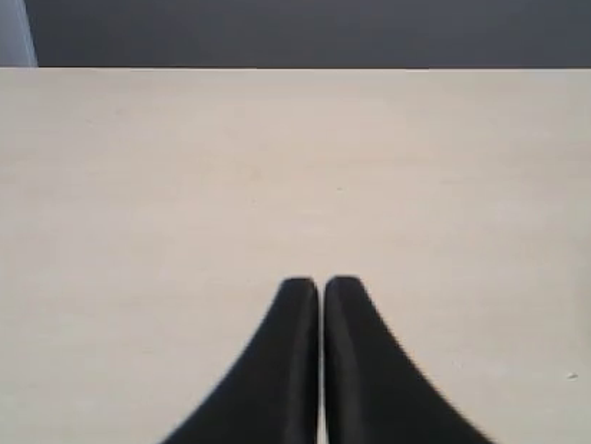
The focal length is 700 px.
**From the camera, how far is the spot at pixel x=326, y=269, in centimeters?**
I'd say 44.3 centimeters.

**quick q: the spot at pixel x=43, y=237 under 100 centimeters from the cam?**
yes

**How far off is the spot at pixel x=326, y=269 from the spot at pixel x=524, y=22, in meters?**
Around 0.600 meters, point to point.

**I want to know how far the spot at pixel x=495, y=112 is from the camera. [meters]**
0.624 meters.

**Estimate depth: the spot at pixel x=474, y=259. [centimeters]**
Estimated at 45.2 centimeters.

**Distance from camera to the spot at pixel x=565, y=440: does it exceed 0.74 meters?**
no

